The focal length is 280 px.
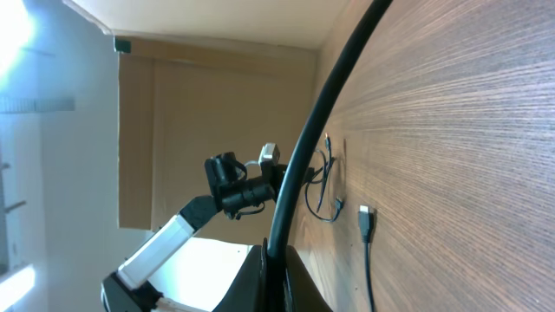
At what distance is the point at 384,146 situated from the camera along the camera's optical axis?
14.36 inches

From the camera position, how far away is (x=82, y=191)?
2.341 m

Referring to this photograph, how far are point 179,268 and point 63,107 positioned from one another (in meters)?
1.627

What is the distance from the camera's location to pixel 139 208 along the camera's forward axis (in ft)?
3.749

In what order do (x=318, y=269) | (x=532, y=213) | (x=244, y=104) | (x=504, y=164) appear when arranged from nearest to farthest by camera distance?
(x=532, y=213)
(x=504, y=164)
(x=318, y=269)
(x=244, y=104)

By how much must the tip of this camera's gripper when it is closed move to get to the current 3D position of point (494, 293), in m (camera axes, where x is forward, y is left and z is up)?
(0.083, -0.141, -0.054)

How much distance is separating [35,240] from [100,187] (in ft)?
2.111

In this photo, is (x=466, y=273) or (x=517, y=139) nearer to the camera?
(x=517, y=139)

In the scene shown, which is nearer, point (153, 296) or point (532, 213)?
point (532, 213)

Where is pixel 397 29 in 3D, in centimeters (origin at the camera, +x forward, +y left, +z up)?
(35.7, -15.7, 16.1)

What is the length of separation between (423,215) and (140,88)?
110.5cm

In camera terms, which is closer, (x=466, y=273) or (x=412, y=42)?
(x=466, y=273)

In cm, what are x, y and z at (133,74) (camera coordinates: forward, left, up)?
(108.2, 54.8, 31.2)

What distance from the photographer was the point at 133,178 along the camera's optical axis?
3.700 feet

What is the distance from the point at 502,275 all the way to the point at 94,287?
3.018 m

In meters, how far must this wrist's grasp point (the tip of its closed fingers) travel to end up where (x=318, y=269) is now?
0.626

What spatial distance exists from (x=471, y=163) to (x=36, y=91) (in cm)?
298.0

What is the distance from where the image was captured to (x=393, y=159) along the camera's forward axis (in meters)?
0.336

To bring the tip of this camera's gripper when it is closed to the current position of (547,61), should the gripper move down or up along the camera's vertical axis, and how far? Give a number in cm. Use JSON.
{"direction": "up", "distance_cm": 8.8}

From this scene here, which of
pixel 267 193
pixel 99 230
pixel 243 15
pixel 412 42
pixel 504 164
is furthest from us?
pixel 99 230

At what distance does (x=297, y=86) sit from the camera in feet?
3.461

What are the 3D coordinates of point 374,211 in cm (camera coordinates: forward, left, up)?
(37.6, -13.3, -7.6)

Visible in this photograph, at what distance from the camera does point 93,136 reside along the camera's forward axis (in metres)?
2.304

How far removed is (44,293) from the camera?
2.423 m

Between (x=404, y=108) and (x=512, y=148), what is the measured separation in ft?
0.505

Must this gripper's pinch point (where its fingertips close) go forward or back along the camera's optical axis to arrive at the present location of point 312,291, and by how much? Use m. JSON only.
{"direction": "back", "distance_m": 0.032}

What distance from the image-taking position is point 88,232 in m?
2.373
